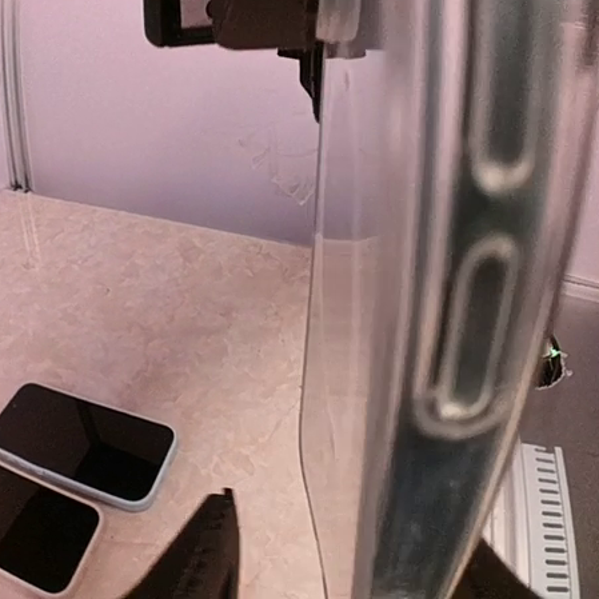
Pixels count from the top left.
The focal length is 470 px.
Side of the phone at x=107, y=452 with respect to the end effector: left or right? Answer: Left.
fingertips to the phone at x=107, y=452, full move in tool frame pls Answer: Left by 154 mm; down by 157 mm; forward by 154 mm.
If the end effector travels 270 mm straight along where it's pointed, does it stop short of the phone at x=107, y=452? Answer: No.
